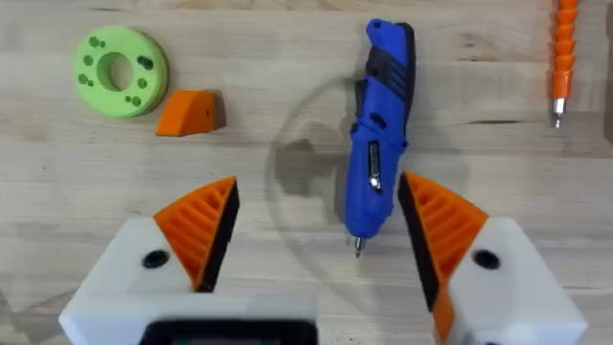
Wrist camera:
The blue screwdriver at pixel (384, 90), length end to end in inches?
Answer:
7.9 inches
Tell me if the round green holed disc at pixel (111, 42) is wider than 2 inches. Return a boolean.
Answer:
true
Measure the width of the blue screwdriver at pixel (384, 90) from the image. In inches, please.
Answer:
2.1 inches
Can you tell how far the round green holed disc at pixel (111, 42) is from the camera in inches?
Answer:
13.4 inches
